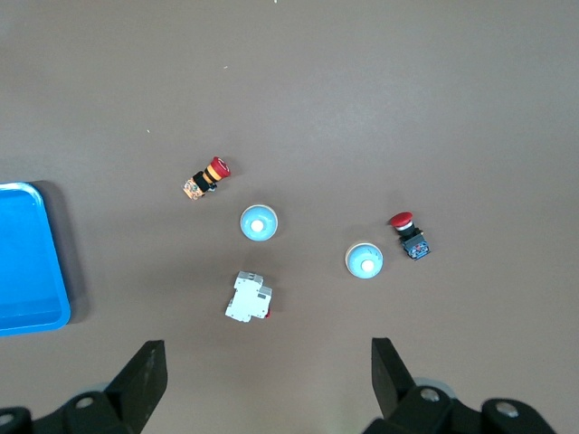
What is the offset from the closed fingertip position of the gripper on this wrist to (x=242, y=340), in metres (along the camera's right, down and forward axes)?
(-0.080, 0.167, 0.486)

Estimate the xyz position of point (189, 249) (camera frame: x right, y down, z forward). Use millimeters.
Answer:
(-181, 54, 620)

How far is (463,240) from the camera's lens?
0.613 meters

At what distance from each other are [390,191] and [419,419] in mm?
533

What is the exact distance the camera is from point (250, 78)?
0.568 metres

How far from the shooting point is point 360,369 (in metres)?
0.659

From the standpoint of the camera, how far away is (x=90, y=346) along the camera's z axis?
65.4 cm

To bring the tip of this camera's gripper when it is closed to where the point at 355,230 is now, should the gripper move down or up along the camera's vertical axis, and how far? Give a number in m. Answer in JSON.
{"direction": "up", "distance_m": 0.039}

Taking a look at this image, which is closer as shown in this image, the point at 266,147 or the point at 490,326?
the point at 266,147

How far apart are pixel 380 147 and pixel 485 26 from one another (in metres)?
0.248

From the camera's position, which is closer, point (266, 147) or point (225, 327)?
point (266, 147)

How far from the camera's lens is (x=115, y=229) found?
2.013ft

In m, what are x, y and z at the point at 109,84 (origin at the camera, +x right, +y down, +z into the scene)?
(-0.300, -0.220, 0.570)

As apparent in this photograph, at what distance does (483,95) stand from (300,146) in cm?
31.1

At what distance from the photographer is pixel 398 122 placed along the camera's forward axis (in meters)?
0.579

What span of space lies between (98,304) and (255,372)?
318 mm

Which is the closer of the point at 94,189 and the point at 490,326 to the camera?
the point at 94,189

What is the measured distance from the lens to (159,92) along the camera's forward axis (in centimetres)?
57.2

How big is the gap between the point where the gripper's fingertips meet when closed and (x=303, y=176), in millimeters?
453

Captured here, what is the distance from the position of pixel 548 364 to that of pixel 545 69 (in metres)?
0.532

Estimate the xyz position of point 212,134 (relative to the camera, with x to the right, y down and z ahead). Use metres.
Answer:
(-0.133, -0.141, 0.584)

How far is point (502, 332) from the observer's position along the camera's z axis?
0.644m

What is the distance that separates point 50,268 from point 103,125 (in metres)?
0.276

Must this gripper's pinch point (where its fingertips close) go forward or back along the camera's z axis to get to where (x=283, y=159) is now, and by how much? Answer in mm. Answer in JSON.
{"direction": "forward", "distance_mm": 428}

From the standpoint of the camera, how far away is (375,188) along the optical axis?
0.599 meters
